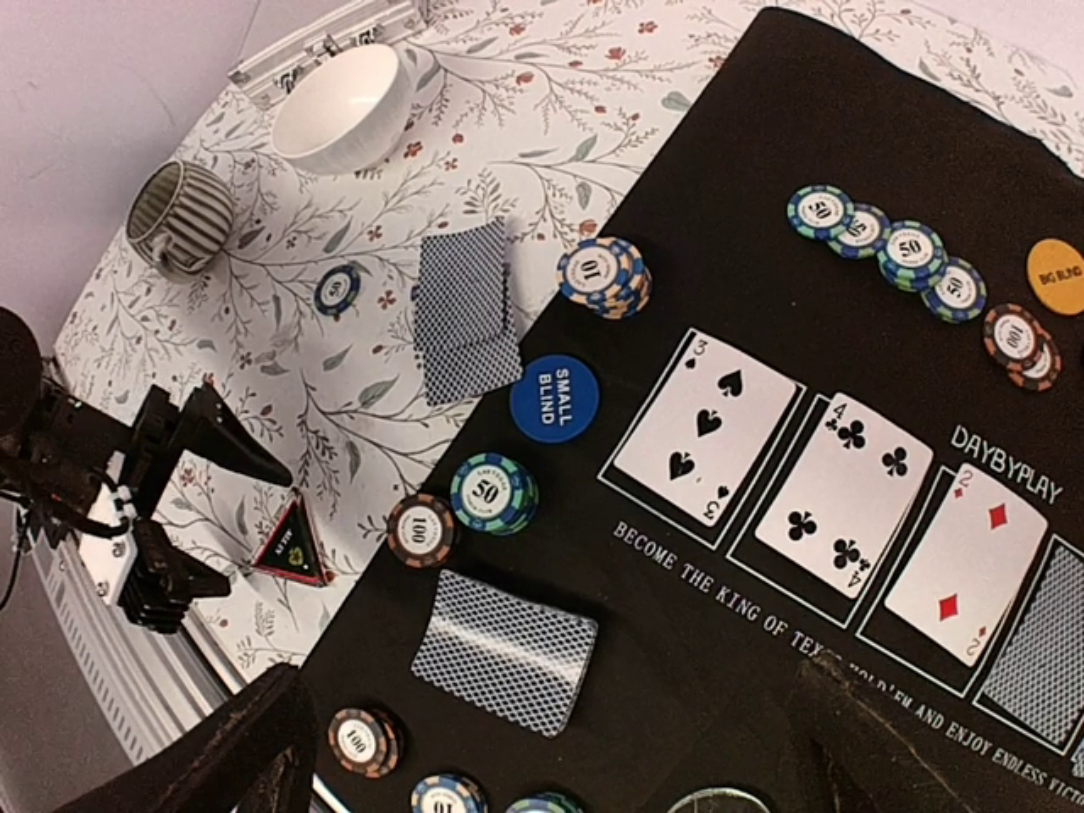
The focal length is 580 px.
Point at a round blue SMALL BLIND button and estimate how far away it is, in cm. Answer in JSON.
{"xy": [554, 397], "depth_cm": 31.0}
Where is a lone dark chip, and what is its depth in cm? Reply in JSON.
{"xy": [339, 290], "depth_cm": 39.0}
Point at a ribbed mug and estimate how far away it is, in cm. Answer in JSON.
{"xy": [182, 215], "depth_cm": 39.6}
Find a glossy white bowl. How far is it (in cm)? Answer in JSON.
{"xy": [344, 105], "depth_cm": 41.5}
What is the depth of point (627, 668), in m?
0.261
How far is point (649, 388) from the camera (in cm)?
30.2
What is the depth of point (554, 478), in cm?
30.1
